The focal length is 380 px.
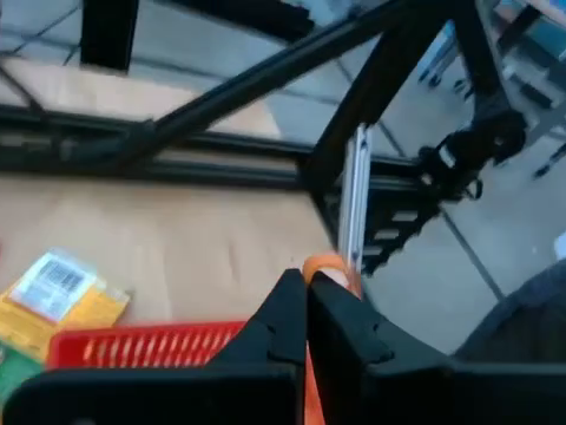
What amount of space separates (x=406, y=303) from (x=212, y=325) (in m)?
1.512

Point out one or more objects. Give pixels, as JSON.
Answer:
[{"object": "orange rubber band", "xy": [321, 262]}]

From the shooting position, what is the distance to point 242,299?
319 mm

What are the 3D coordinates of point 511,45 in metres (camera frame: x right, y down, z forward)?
(1.953, -1.431, 3.329)

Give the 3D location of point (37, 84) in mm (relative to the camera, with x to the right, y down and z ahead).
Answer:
(-253, -132, 382)

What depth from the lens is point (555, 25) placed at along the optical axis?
3.182 metres

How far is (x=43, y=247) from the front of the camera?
276mm

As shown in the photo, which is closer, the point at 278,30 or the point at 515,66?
the point at 278,30

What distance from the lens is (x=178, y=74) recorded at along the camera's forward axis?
6.417 ft

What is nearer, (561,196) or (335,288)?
(335,288)

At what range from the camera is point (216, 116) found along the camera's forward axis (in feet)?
1.031

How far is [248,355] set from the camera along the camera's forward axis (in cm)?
6.0

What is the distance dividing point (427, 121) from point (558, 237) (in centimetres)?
122.4

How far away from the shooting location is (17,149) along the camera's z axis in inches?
11.80

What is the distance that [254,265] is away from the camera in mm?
348

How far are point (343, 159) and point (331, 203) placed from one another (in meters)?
0.057

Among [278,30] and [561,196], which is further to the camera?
[561,196]

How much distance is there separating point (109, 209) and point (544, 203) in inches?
130.22
